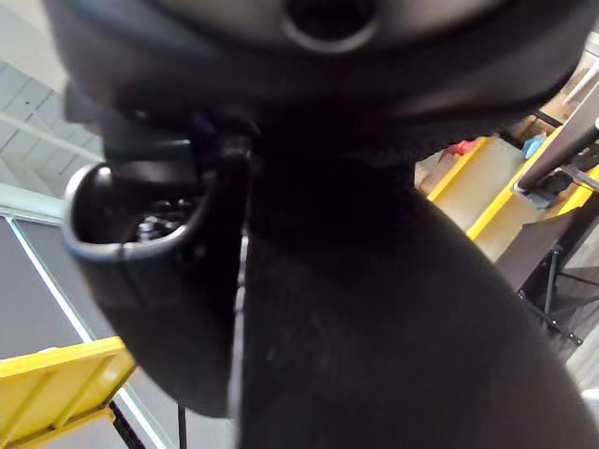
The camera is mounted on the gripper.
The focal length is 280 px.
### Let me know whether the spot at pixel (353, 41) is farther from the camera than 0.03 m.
Yes

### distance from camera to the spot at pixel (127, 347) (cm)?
5.3

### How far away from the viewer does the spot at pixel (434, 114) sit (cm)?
5.4

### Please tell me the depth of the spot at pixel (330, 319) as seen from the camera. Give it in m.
0.051

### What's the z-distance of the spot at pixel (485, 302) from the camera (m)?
0.054

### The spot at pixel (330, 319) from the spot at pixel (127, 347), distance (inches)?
1.5

